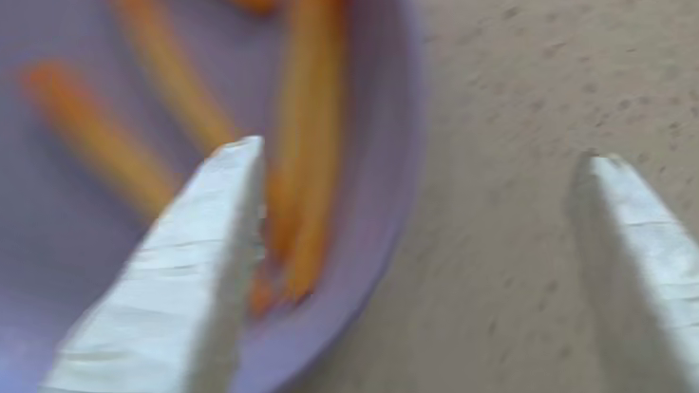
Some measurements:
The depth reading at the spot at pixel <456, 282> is 7.4 inches.
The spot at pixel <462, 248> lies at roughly 7.3 inches from the camera.
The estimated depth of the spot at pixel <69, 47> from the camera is 7.1 inches.
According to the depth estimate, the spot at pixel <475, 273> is 7.3 inches from the camera.
